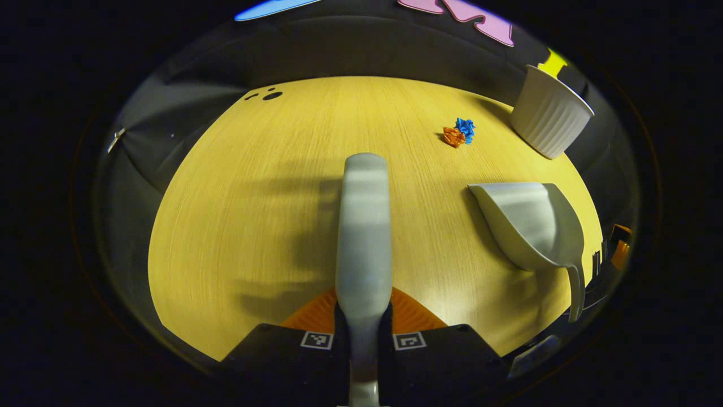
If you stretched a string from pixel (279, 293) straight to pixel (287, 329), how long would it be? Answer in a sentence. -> The direct distance between pixel (279, 293) and pixel (287, 329) works out to 8.2 centimeters.
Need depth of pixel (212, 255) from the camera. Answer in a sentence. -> Pixel (212, 255) appears at a camera distance of 15.0 centimeters.
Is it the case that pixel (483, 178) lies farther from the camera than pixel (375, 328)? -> Yes
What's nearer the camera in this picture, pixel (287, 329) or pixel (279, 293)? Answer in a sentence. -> Comparing pixel (287, 329) and pixel (279, 293), the smaller distance from the camera belongs to pixel (287, 329).
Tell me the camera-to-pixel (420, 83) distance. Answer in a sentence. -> The depth of pixel (420, 83) is 40.6 centimeters.
